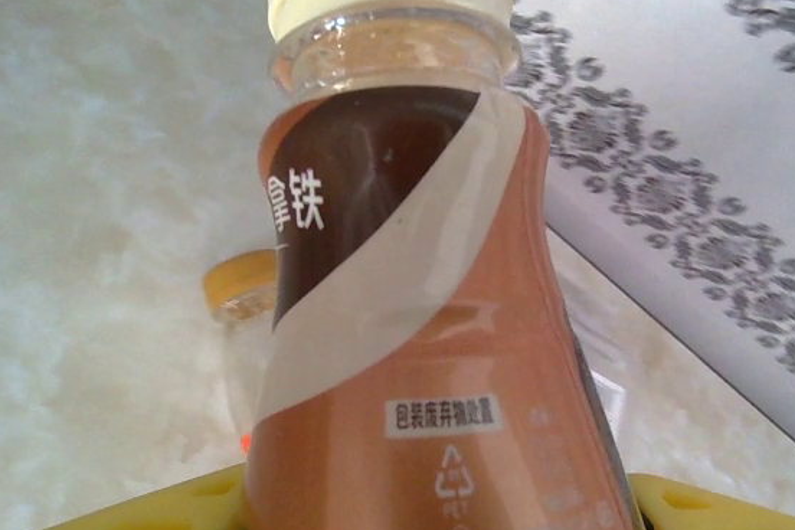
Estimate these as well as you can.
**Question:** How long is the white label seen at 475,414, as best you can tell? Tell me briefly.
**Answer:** close to 0.013 meters

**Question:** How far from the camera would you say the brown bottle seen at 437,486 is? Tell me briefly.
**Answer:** It's about 0.061 meters away.

